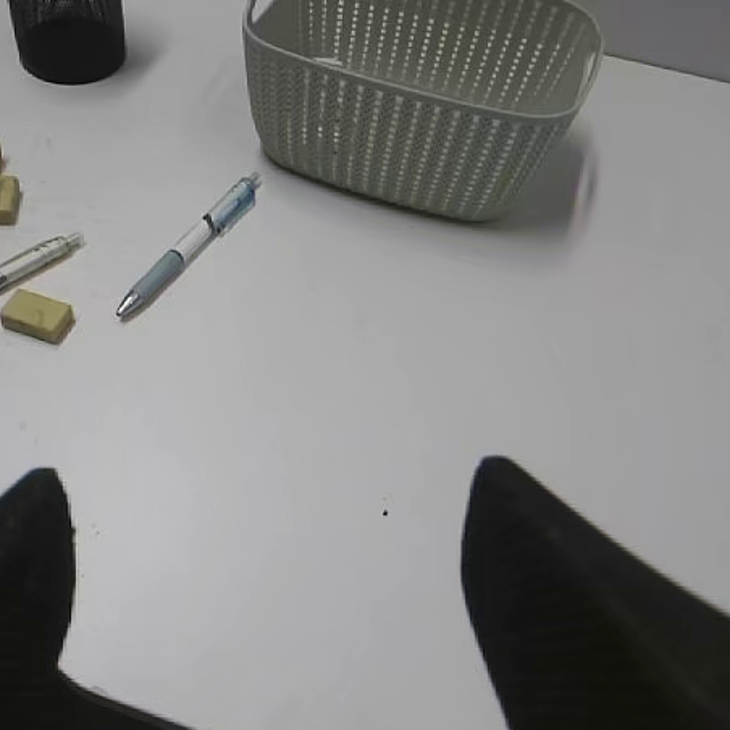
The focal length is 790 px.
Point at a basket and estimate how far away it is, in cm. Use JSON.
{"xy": [427, 105], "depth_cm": 43.9}
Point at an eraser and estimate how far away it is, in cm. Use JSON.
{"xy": [36, 315], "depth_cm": 42.3}
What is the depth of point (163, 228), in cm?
48.8
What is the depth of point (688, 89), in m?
0.63
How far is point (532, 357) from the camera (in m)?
0.44
